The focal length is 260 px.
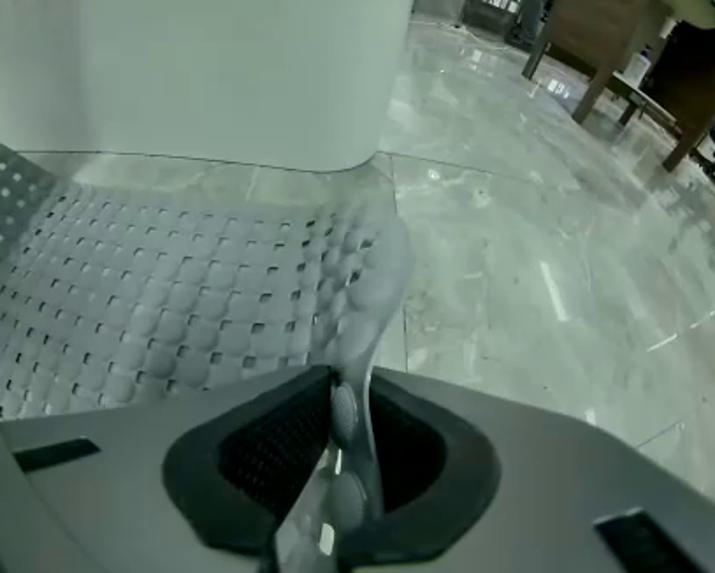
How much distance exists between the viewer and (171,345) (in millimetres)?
181

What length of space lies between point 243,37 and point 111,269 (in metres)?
0.255

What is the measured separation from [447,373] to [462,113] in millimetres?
528

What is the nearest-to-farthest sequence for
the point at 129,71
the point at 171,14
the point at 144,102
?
1. the point at 171,14
2. the point at 129,71
3. the point at 144,102

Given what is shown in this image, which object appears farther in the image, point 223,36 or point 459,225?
point 459,225

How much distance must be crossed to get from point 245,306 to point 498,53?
70.57 inches

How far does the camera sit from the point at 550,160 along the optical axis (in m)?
0.440

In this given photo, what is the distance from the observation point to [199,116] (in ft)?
0.757

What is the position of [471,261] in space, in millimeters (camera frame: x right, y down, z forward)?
(123, -24, 275)

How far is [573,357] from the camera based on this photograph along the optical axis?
237 millimetres

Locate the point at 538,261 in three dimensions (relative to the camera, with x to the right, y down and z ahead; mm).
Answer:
(221, -23, 293)

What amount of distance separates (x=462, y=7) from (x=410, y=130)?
3.251 metres

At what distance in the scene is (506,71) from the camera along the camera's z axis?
0.821m

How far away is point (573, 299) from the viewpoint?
27.4 centimetres

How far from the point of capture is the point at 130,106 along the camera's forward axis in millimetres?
208

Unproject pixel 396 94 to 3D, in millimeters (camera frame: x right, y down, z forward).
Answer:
(89, -401, 465)

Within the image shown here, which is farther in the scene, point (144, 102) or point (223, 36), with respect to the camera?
point (144, 102)

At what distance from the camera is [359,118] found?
0.255 metres

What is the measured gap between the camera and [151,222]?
22.6cm

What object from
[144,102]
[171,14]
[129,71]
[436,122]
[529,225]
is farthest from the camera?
[436,122]

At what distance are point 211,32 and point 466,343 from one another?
37.2 cm

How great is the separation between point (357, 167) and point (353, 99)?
0.098 meters
